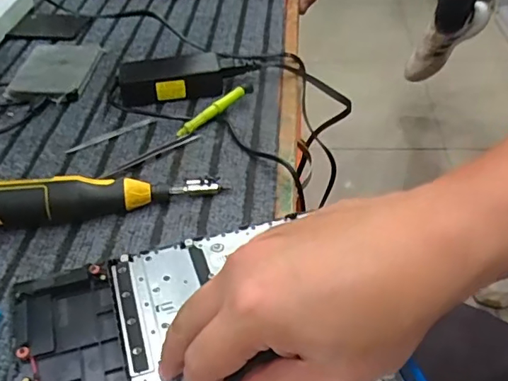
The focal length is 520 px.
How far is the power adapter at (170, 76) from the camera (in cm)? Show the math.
Opposite edges: (118, 86), (221, 72)
Actual size: about 11.3 cm
Size in the image = sqrt((221 - 118)^2 + (86 - 72)^2) = 104 px
Distance = focal length * actual size / size in the image = 520 * 11.3 / 104 = 56.5 cm
